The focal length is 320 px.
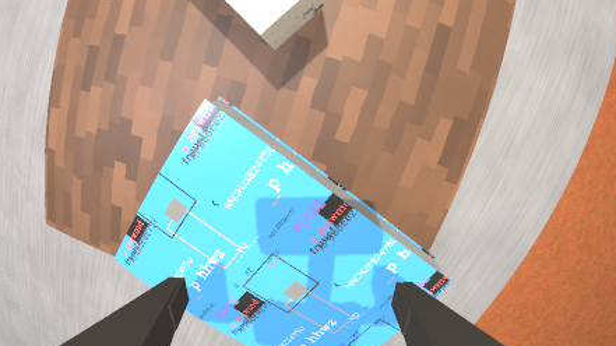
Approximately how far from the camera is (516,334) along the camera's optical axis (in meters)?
1.41

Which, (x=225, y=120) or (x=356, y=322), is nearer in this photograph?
(x=225, y=120)

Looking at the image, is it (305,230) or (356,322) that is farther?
(356,322)

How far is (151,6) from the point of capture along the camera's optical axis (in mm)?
181

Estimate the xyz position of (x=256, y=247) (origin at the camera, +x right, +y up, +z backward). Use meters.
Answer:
(-0.033, -0.048, -0.195)

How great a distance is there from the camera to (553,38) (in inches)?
7.37

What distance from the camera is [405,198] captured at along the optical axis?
223mm

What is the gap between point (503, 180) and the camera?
8.68 inches

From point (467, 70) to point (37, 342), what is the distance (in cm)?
59.6

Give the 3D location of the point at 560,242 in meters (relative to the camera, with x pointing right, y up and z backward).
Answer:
(1.307, -0.354, -1.241)

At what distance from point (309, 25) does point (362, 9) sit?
37mm

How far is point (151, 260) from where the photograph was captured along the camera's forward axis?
7.82 inches

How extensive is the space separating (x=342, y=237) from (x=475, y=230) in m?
0.12

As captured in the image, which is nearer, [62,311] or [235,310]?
[235,310]

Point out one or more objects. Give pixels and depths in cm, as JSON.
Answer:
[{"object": "book", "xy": [273, 247], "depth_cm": 19.5}]

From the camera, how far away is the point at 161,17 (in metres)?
0.18

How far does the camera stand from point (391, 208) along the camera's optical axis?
0.23m

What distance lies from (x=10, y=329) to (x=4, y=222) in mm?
228
